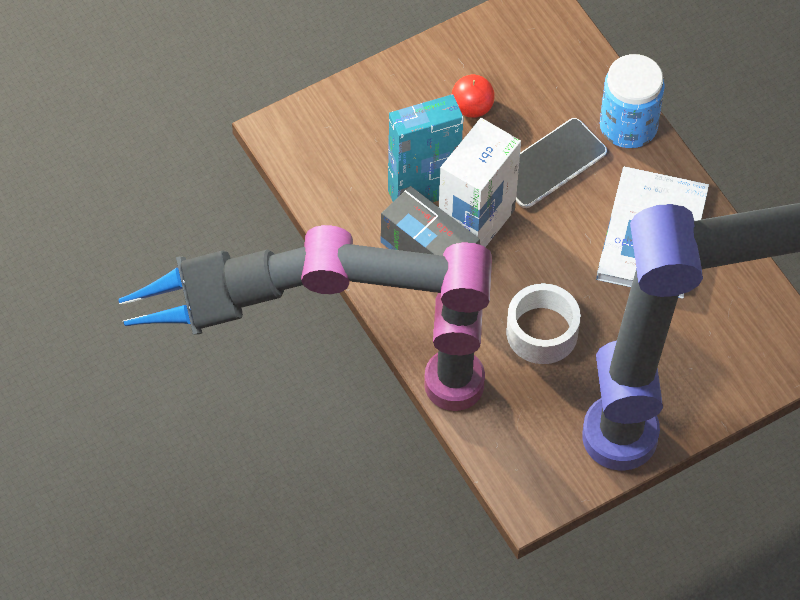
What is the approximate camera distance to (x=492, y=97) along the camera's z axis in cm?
408.3

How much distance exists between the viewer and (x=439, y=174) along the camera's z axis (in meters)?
3.98

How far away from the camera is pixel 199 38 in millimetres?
4959

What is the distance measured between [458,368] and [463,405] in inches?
2.95

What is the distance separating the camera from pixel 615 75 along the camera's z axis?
4.00m

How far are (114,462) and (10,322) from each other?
30.3cm

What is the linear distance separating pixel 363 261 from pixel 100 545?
1.01 m

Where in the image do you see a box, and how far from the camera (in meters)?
(422,145), 3.906 meters

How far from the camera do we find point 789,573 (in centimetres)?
448.2

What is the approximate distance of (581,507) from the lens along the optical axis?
150.11 inches

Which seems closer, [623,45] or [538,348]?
[538,348]

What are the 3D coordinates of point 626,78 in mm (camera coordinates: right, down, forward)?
(306, -299, 4000)

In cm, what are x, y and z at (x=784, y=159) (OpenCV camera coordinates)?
(63.0, -23.0, 485.4)

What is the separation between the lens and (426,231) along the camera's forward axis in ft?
12.89

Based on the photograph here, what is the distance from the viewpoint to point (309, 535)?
4.50 meters

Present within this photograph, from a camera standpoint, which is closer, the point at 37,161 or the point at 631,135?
the point at 631,135

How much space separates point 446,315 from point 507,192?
30.9 centimetres

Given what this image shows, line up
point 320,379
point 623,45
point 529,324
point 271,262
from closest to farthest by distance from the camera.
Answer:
point 271,262
point 529,324
point 320,379
point 623,45
